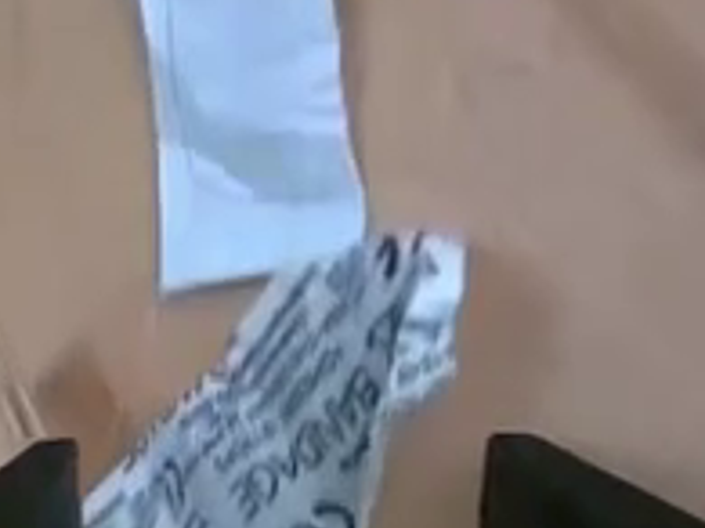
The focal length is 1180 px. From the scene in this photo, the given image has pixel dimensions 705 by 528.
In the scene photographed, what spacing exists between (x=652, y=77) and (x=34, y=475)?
2.58 inches

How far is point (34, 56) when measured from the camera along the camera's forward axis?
0.16 metres

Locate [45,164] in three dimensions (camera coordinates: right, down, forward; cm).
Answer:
(-4.2, -1.4, 15.6)

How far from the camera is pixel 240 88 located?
137 mm

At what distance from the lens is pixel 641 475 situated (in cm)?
10.8

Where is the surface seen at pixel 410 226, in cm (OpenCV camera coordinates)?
(0.5, -0.4, 12.4)

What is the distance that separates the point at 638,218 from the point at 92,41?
7.8cm

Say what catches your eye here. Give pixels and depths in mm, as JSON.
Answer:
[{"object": "printed packet", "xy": [254, 486], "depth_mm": 131}]

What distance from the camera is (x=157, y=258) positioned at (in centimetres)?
14.3

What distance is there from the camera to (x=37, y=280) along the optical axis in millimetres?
155

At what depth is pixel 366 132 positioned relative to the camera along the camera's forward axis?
128 millimetres

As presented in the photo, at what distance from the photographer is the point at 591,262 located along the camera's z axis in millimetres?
113

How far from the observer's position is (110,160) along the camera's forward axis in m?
0.15
